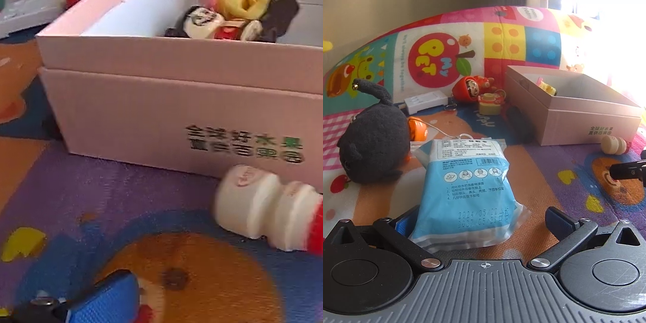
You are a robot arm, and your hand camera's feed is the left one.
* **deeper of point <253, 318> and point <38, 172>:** Point <38, 172>.
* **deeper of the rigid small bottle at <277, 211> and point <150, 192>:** Point <150, 192>.
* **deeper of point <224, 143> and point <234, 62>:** Point <224, 143>.
